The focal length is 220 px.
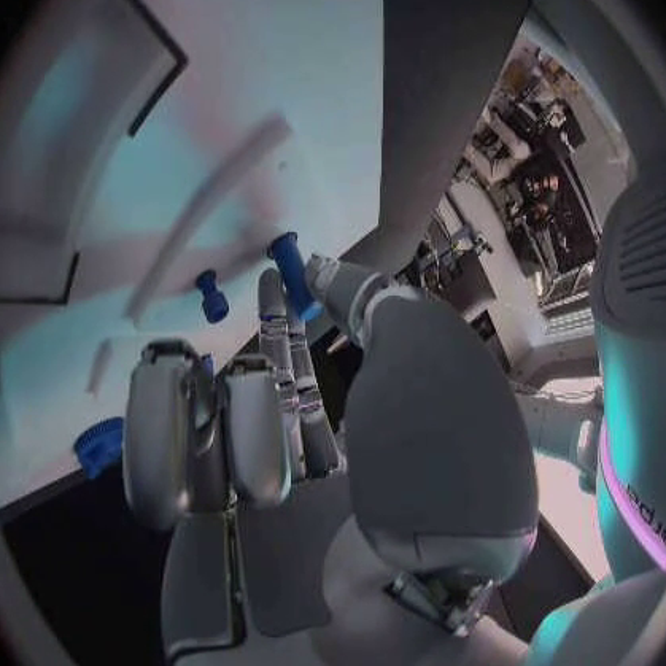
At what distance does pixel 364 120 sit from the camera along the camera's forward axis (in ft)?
0.297

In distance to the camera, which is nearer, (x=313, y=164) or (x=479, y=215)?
(x=313, y=164)

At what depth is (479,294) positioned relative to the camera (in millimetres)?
1241

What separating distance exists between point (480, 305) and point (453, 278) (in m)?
0.241

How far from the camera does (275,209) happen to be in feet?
0.348

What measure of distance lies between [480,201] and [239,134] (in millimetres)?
3292

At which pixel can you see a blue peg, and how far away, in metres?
[291,271], 0.123 metres

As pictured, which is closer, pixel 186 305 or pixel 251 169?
pixel 251 169

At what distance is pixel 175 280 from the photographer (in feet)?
0.300

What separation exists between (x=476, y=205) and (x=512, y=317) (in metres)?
1.312

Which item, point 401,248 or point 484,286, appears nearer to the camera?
point 401,248

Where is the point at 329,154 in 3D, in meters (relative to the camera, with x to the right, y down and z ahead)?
(-0.002, -0.075, 0.099)

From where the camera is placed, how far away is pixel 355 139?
3.90 inches

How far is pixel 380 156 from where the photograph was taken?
0.125 m

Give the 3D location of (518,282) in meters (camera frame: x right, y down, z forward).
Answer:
(2.499, -0.600, 2.203)

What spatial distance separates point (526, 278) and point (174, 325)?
136.06 inches

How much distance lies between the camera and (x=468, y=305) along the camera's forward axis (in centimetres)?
129.1

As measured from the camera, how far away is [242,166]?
0.073m
